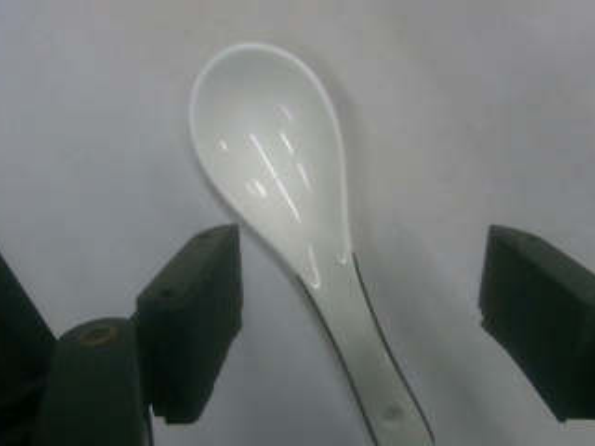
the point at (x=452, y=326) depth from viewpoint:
0.129 m
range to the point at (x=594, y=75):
0.130 m
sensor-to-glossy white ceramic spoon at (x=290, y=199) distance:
0.123 m
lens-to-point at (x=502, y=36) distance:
0.133 m
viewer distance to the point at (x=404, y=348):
0.130 m
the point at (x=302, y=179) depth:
0.122 m
